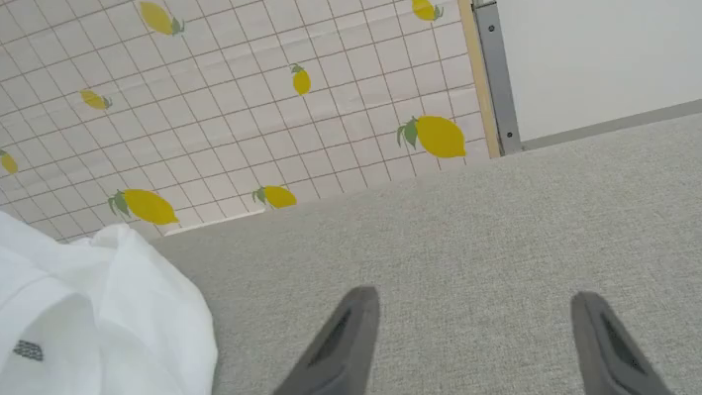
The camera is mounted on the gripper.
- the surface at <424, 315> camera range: 9.2 inches.
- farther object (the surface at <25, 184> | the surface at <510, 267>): The surface at <25, 184>.
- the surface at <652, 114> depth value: 37.0 inches.
